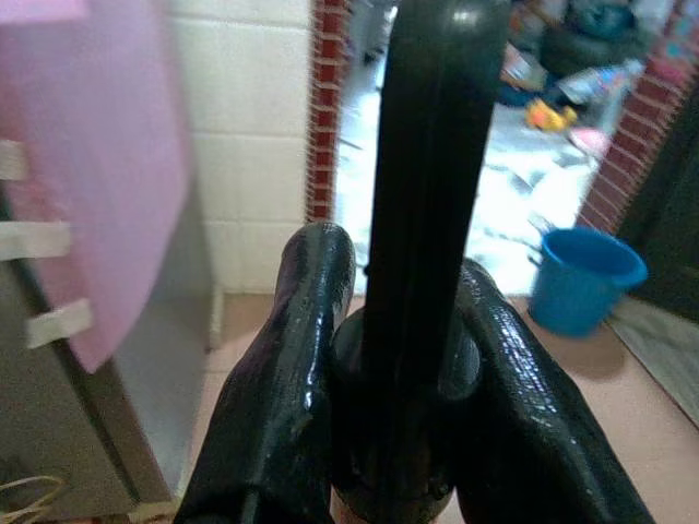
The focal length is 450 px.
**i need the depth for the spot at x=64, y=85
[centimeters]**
Approximately 39.3 cm.

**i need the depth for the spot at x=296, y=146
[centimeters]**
Approximately 99.4 cm.

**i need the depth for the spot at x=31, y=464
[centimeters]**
Approximately 57.7 cm.

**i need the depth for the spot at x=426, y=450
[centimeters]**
Approximately 6.3 cm.

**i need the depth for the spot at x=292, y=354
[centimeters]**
Approximately 6.1 cm.

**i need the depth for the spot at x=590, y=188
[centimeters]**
Approximately 138.3 cm.

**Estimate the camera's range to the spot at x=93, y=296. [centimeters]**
44.0 cm.

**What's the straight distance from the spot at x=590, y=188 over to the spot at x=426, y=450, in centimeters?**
Best guess: 152.6 cm.

